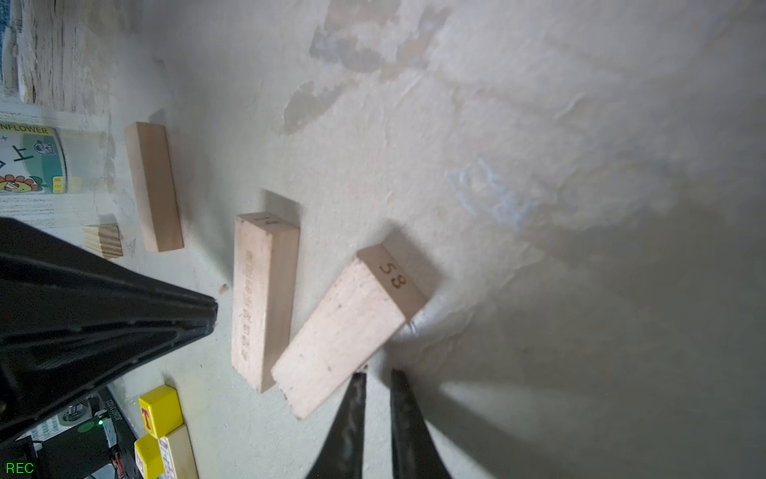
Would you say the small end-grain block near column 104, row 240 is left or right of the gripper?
left
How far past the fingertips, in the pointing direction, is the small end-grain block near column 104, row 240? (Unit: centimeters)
~16.3 centimetres
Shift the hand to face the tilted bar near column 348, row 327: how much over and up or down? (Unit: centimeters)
0.9 centimetres left / 2.3 centimetres up
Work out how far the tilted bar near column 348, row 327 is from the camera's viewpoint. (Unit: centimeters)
~8.7 centimetres
